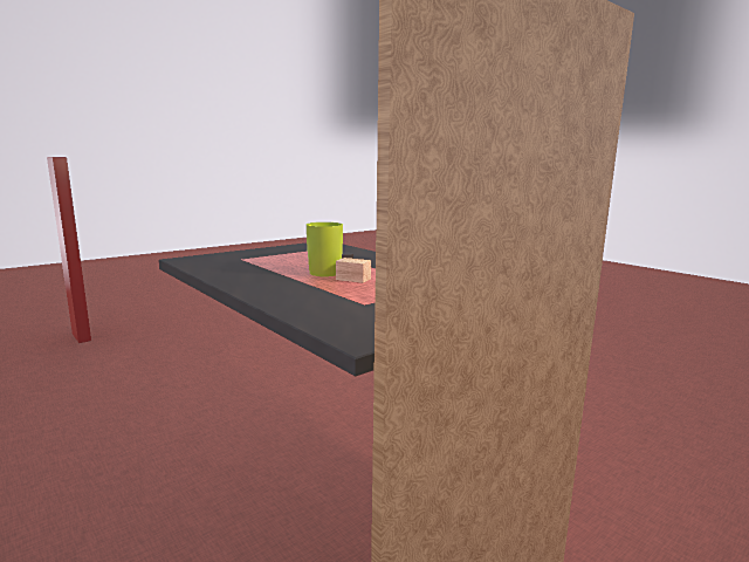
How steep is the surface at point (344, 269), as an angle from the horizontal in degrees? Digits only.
90
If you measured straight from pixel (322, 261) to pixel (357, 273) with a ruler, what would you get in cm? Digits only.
10
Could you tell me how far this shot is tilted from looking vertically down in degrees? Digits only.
76
